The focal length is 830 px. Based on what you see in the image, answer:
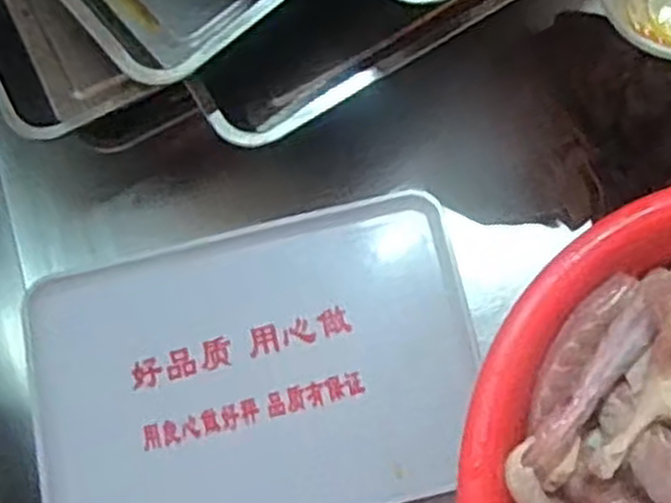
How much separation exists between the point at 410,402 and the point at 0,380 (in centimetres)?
31.8

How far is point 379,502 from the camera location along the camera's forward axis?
584mm

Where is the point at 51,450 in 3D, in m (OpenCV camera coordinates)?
(-0.195, 0.141, 0.609)

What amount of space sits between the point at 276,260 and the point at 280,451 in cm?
14.1

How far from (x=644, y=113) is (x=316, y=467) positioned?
38.9 cm

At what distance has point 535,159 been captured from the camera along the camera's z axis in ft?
2.384

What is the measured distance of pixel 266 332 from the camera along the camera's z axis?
0.624 metres

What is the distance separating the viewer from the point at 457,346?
0.595 meters

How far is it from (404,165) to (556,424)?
337 millimetres

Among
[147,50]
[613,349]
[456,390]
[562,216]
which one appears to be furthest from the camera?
[562,216]

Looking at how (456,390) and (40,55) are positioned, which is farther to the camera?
(40,55)

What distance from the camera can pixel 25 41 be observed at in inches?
30.13

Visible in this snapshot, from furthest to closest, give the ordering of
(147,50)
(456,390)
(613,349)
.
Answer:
(147,50) → (456,390) → (613,349)

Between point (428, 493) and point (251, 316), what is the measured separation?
0.184 meters

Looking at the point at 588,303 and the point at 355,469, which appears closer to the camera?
the point at 588,303

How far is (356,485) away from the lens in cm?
58.8

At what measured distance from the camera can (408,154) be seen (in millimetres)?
773

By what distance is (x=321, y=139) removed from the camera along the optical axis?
79.2 centimetres

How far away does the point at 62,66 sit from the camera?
0.773 meters

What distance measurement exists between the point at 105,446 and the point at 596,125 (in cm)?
46.5

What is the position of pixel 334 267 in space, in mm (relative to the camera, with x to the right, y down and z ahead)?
(2, 13, 623)

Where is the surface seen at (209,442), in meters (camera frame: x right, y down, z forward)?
(-0.087, 0.138, 0.608)

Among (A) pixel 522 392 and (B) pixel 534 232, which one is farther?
(B) pixel 534 232
